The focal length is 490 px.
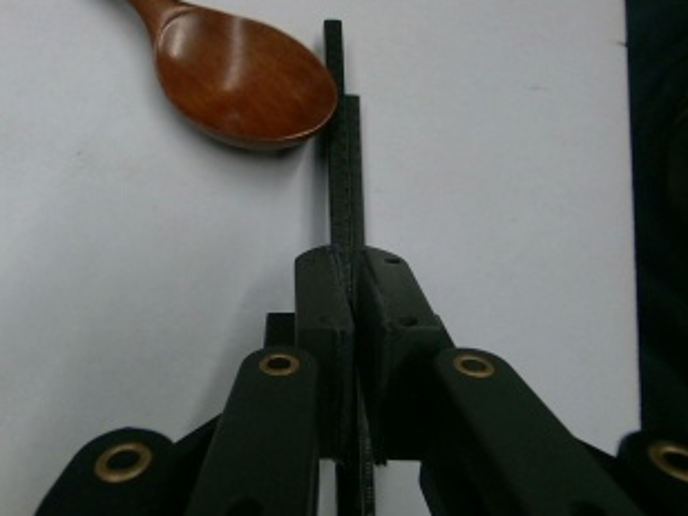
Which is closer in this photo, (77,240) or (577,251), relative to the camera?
(77,240)

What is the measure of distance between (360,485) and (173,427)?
1.99 inches

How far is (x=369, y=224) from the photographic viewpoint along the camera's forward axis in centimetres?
13.9

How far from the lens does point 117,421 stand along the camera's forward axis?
0.362 ft

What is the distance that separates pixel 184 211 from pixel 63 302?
0.040 metres

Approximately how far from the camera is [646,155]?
0.262 meters

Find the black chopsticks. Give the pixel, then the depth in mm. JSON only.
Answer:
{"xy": [345, 157], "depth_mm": 141}

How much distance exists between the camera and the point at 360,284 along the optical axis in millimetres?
96

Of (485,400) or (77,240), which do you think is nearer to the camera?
(485,400)

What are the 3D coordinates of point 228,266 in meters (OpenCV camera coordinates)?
(-0.032, 0.002, 0.131)

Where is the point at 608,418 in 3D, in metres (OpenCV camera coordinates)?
(0.066, 0.041, 0.127)

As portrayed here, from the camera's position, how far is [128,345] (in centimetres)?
11.8

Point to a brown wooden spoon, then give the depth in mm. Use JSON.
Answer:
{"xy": [244, 79], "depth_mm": 146}

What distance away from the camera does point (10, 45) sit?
0.152 m

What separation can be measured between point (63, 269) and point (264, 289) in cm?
5.4

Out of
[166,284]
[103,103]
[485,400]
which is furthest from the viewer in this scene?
[103,103]

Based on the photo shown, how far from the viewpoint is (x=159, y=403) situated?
11.3cm

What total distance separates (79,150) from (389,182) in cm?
9.4

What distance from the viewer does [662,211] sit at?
24.8cm
